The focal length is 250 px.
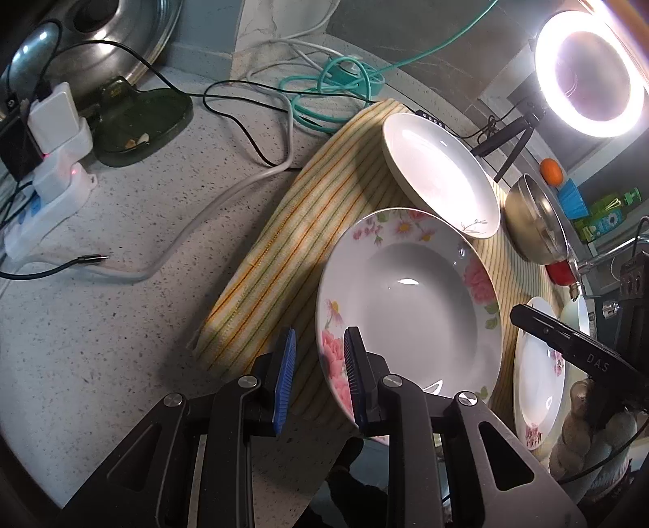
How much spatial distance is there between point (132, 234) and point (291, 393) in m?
0.180

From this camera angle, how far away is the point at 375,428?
6.5 centimetres

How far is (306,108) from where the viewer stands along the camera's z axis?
0.290 m

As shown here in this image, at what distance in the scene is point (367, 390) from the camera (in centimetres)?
7.4

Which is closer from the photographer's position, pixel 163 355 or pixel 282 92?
pixel 163 355

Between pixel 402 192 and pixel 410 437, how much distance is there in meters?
0.226

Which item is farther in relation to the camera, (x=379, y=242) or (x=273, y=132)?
(x=273, y=132)

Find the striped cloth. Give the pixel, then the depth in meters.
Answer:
(308, 227), 0.184 meters

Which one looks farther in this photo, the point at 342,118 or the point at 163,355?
the point at 342,118

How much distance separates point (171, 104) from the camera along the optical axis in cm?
21.3

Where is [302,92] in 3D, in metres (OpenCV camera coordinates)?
(-0.024, -0.237, 0.274)

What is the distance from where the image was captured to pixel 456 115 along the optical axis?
0.401 m

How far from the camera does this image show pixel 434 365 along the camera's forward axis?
17.7 cm

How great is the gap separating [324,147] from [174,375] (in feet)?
0.790

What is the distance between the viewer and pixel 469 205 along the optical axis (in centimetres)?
26.7

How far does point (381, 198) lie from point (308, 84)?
0.260 metres

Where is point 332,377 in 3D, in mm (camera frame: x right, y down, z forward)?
(7, 56, 122)

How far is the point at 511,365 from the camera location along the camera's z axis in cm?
20.7
